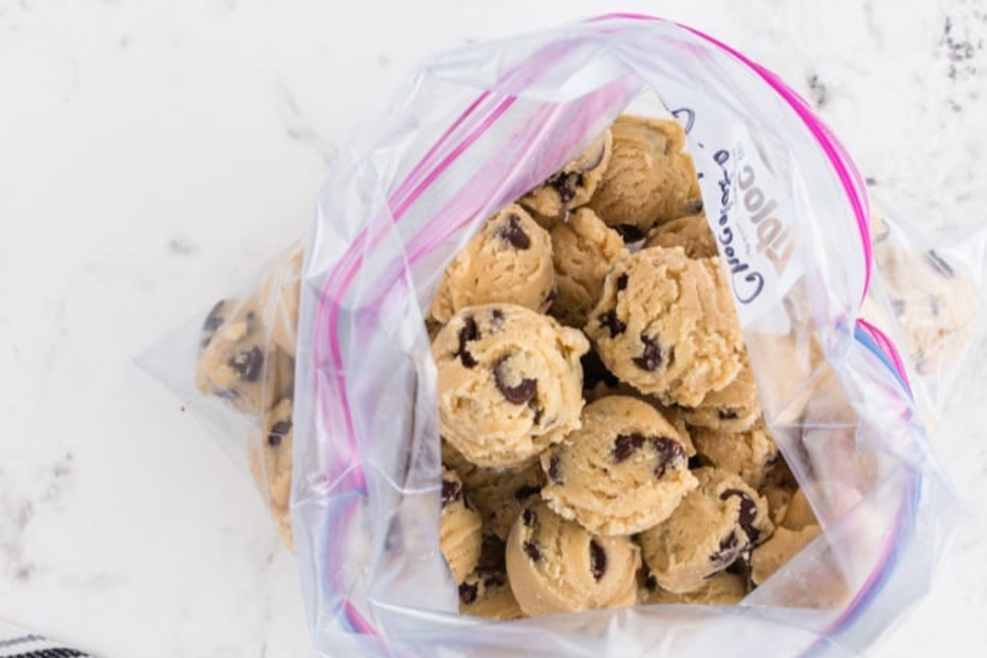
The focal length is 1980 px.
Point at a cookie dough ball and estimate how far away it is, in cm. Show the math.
Pixel: (507, 383)
Opposite edges: (501, 466), (512, 306)
Size in the image = √((512 − 501)² + (466 − 306)²) = 160 px
Actual size ≈ 4.1 cm
Depth = focal length × actual size / size in the image = 1980 × 4.1 / 160 = 50.7 cm
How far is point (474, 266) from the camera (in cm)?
52.9
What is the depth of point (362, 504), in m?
0.531
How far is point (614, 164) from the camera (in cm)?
55.4
